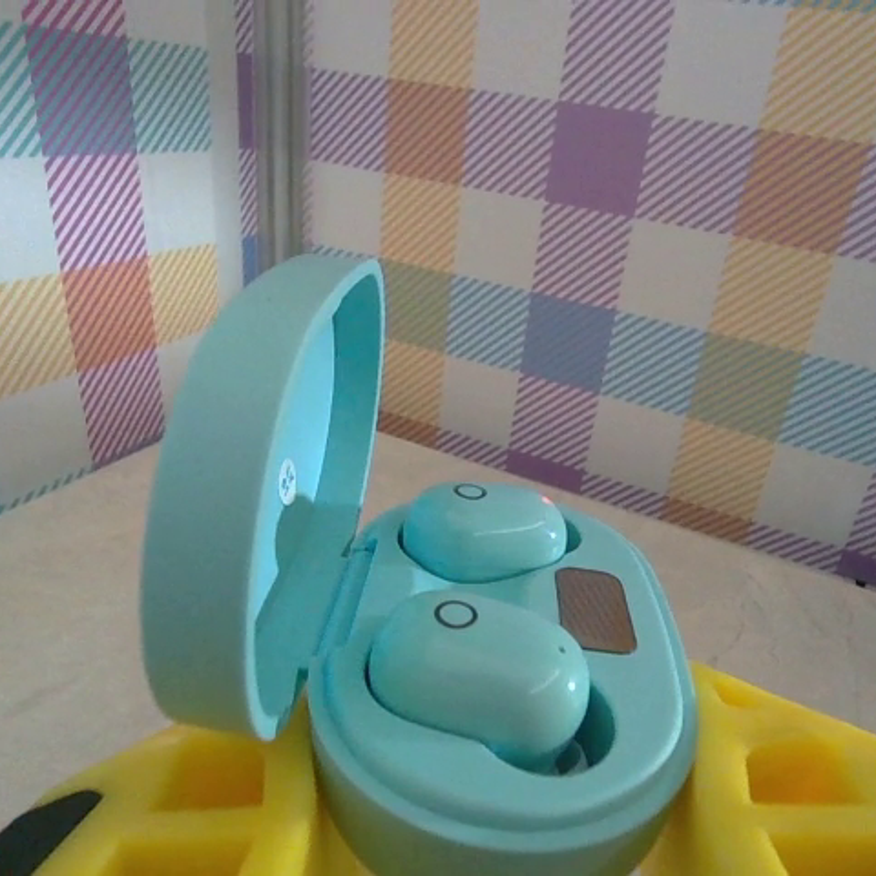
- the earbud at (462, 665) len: 2cm
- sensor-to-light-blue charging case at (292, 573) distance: 8cm
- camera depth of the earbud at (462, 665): 6cm
